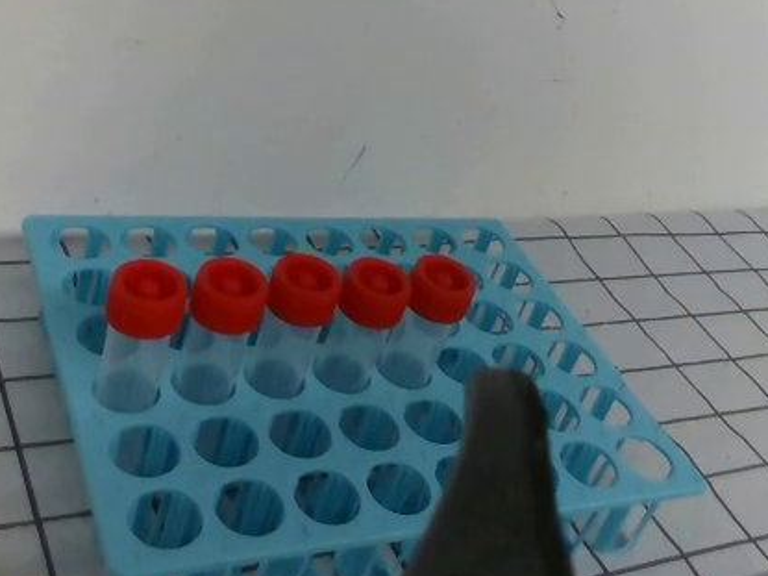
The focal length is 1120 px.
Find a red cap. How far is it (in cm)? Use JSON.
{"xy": [147, 289], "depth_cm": 43.7}
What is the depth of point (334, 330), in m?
0.490
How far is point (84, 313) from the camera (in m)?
0.500
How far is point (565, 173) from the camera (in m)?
0.755
